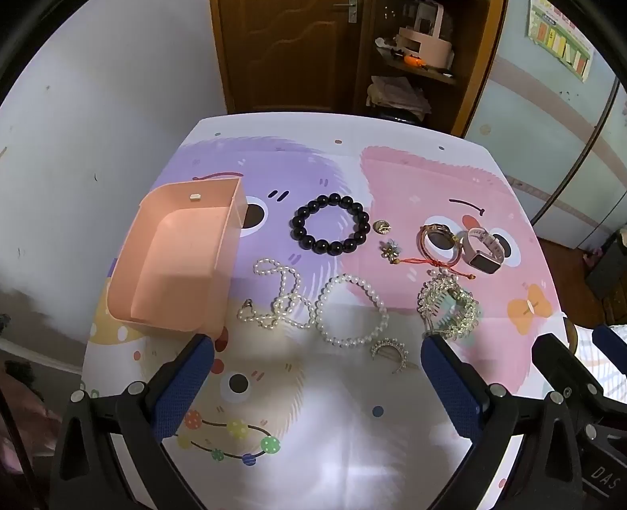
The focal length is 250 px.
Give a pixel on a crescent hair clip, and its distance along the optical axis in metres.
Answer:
[389, 351], 0.211 metres

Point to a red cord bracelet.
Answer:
(437, 246)

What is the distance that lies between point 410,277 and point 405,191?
0.140m

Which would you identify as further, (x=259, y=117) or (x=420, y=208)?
(x=259, y=117)

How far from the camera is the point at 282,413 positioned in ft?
0.589

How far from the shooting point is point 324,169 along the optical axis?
1.132ft

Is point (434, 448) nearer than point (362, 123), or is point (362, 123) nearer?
point (434, 448)

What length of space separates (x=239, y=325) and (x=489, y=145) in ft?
3.744

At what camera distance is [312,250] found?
26.9cm

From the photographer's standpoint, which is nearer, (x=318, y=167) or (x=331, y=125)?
(x=318, y=167)

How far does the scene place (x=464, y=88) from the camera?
2.021 feet

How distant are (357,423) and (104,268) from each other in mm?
938

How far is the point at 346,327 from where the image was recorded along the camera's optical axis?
224 millimetres

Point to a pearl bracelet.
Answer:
(352,310)

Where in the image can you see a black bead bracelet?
(330,229)

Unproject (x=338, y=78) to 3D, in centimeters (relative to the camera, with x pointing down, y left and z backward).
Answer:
(-107.3, -14.7, -121.2)

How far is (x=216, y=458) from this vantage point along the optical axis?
0.150 metres

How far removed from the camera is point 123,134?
629 millimetres

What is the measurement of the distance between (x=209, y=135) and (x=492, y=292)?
1.745 ft

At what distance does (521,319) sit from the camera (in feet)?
0.736

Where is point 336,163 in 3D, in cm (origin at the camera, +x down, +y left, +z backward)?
(-14.0, -3.4, -35.5)

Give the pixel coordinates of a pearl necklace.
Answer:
[278, 302]

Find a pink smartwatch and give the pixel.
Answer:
(481, 247)
